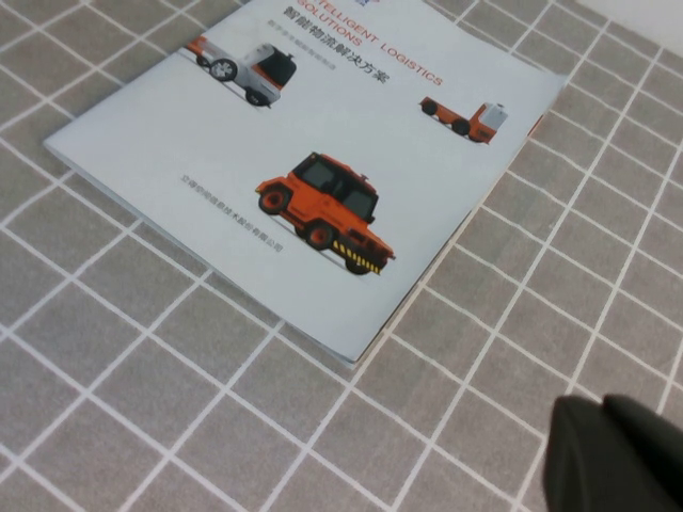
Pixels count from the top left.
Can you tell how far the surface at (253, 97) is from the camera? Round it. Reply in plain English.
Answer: The surface at (253, 97) sits 41 centimeters from the camera.
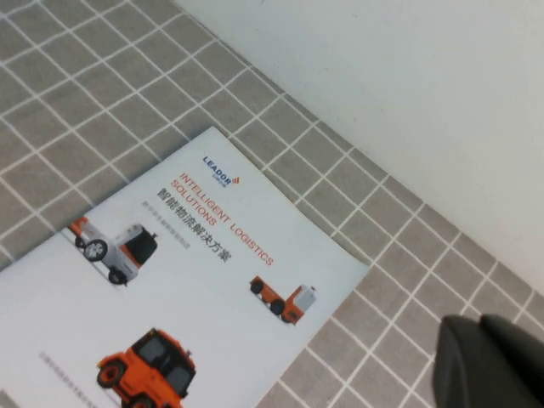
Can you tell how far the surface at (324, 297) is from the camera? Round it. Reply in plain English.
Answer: The surface at (324, 297) sits 47 centimeters from the camera.
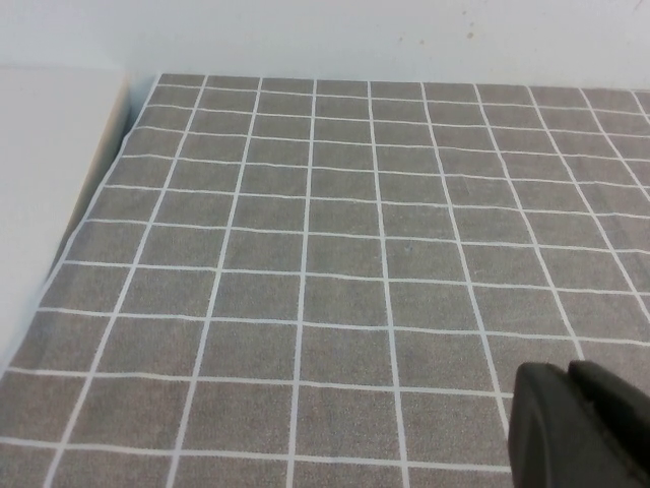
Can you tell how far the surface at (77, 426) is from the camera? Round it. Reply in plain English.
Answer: The surface at (77, 426) sits 27 centimeters from the camera.
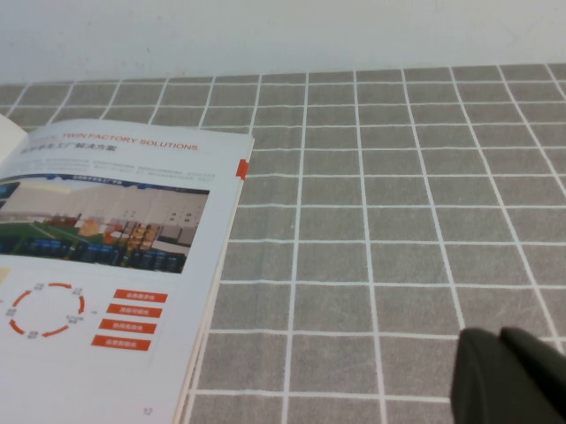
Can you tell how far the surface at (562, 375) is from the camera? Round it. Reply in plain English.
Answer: The surface at (562, 375) sits 9 centimeters from the camera.
